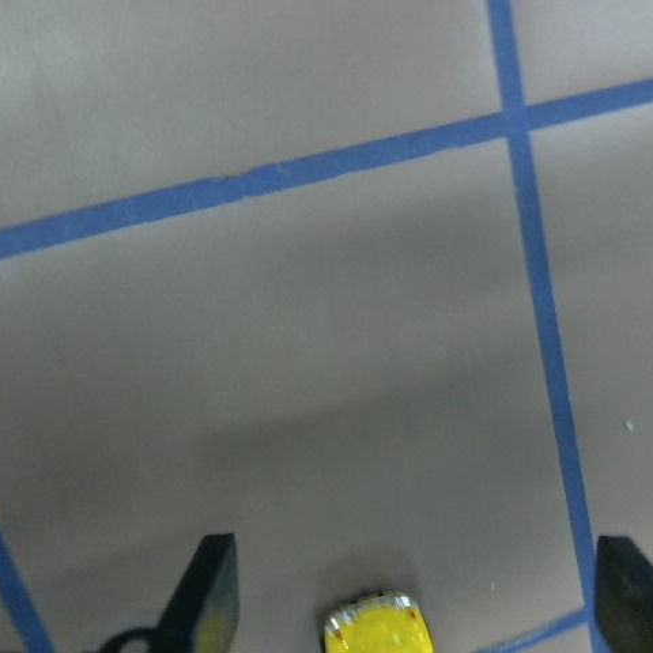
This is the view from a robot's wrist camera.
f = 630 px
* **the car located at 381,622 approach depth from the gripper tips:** 0.111 m
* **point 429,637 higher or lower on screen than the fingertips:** lower
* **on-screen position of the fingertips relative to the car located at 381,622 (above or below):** above
